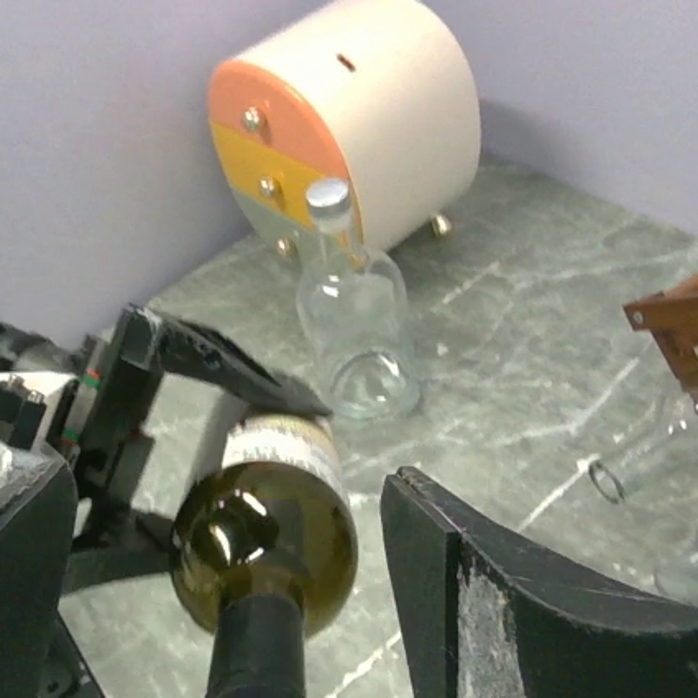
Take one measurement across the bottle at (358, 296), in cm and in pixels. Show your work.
True size ≈ 9.0 cm
Edge pixels: (297, 306), (404, 290)
Size in the image = √((404 - 297)² + (306 - 290)²) = 108 px
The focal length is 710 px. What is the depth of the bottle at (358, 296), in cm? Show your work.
Depth = focal length · true size / size in the image = 710 · 9.0 / 108 = 59.2 cm
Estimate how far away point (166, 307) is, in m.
0.856
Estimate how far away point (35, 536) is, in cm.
12.4
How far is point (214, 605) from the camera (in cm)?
25.1
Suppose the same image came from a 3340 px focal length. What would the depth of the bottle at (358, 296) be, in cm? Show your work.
Depth = focal length · true size / size in the image = 3340 · 9.0 / 108 = 278.3 cm
